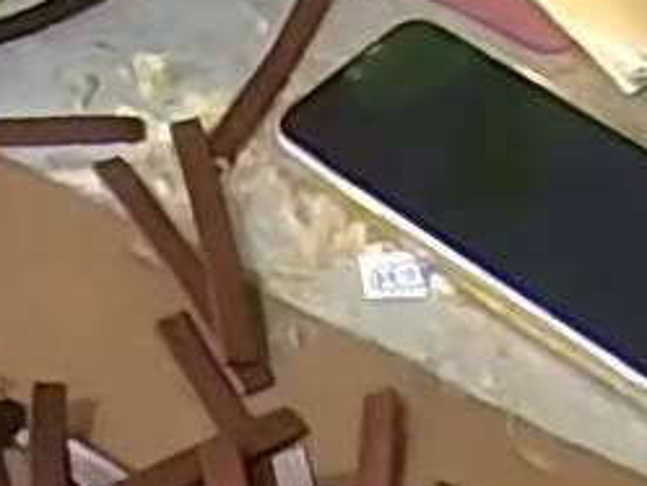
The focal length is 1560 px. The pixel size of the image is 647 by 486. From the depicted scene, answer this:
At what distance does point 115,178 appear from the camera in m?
0.47

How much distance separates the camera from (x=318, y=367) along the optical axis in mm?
427

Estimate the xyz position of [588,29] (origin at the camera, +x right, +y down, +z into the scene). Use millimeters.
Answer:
(87, -70, 511)

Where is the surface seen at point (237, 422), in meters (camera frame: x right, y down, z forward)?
(-0.023, 0.048, 0.416)

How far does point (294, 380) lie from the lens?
0.42 meters

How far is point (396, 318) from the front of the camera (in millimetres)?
441

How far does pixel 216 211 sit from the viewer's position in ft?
1.49

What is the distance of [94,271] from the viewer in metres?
0.45

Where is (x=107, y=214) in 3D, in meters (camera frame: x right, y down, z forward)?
(-0.062, -0.008, 0.459)

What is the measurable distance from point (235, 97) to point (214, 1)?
0.161 feet

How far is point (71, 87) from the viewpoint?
0.50 meters

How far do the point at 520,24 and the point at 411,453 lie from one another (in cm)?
17.4

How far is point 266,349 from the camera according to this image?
431 millimetres

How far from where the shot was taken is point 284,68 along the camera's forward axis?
19.73 inches

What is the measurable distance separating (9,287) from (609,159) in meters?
0.18
